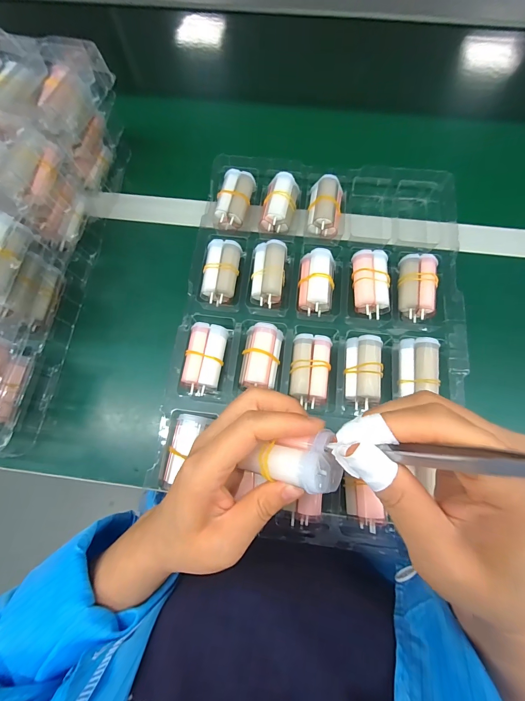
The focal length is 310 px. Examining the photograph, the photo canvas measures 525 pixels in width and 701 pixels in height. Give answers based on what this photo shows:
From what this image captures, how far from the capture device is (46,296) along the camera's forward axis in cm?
31.7

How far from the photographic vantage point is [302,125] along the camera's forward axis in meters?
1.55

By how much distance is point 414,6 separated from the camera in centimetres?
123.6

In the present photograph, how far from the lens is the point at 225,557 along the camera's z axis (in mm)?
172

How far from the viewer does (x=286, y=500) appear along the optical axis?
187mm

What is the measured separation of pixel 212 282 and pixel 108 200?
189 millimetres

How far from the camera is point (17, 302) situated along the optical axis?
287mm

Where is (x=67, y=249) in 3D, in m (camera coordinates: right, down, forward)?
(-0.207, -0.108, 0.334)

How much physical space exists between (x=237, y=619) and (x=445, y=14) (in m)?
1.99

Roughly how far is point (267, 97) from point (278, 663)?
1.97 metres

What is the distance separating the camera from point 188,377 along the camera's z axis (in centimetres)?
29.1

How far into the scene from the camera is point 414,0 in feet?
4.03

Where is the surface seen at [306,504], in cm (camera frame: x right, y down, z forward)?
(3.6, 12.6, 25.8)

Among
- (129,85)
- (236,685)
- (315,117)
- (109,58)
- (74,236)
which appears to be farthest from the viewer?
(315,117)

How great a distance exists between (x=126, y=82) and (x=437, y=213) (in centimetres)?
121.5

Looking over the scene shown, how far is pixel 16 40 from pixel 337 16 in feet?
5.09

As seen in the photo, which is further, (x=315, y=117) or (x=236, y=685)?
(x=315, y=117)

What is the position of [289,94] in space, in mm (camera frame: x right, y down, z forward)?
(129, -1223, 1500)

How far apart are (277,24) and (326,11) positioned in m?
0.23

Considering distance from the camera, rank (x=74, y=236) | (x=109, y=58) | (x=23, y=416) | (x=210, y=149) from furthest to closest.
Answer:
(x=210, y=149)
(x=109, y=58)
(x=74, y=236)
(x=23, y=416)

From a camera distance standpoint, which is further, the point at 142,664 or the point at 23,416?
the point at 23,416

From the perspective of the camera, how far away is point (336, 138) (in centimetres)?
157.6
